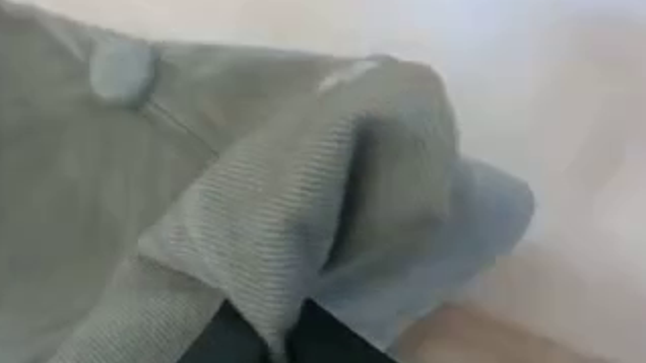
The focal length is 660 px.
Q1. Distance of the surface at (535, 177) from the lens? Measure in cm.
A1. 15.2 cm.

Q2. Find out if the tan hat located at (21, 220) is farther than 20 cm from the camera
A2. No.

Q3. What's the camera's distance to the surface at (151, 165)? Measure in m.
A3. 0.150 m.

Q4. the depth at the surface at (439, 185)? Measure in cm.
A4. 11.8 cm.

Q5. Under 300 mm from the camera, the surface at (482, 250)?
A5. Yes.

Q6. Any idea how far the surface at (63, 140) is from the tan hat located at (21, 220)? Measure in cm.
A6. 2.3 cm.

